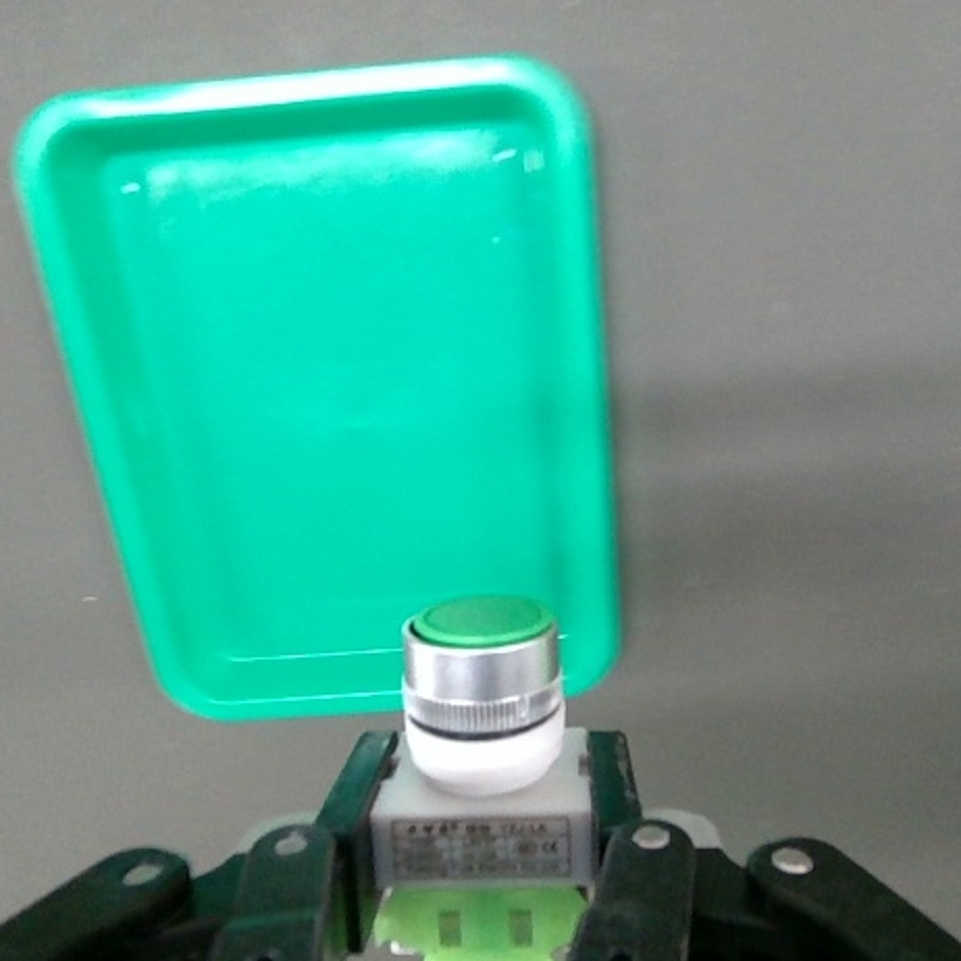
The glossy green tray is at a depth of 41.1 cm.
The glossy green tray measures 26.5 cm across.
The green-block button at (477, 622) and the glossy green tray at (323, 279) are 31.4 cm apart.
